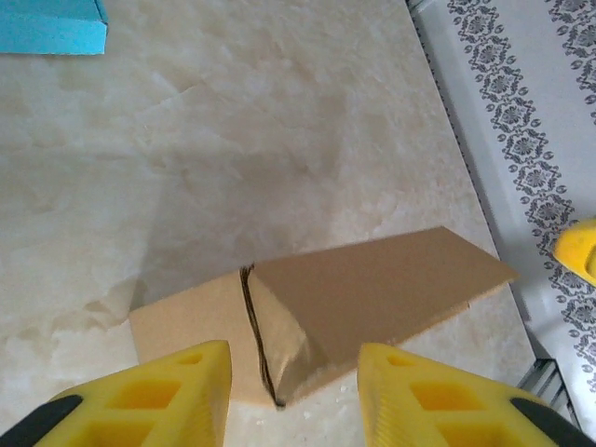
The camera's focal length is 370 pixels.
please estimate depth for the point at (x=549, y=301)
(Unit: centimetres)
63.2 cm
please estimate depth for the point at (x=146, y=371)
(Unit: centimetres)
7.3 cm
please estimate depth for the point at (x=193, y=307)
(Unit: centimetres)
16.8 cm
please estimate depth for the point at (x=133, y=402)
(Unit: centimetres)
7.1 cm
